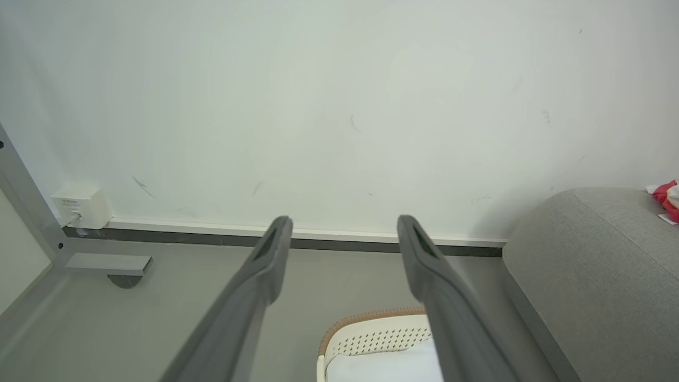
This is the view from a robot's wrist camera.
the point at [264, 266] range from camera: 7.9cm
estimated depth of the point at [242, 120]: 55.0cm
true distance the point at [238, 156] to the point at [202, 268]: 30.6cm
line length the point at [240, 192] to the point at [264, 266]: 60.3cm
